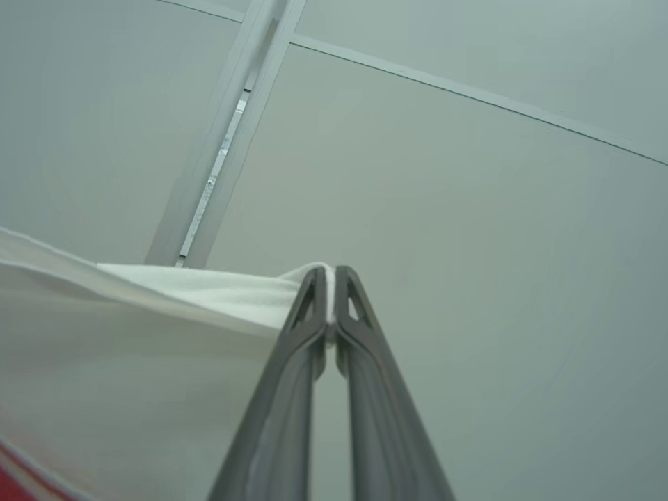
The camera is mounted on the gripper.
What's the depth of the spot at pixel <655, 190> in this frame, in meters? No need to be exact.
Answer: 0.47
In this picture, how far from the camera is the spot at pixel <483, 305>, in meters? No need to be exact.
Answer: 0.44
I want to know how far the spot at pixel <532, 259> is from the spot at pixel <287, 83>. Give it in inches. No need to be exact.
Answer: 16
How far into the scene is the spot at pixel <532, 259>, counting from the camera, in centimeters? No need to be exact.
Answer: 45
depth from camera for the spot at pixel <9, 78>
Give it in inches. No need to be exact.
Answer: 17
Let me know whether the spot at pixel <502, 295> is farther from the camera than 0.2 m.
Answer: Yes.
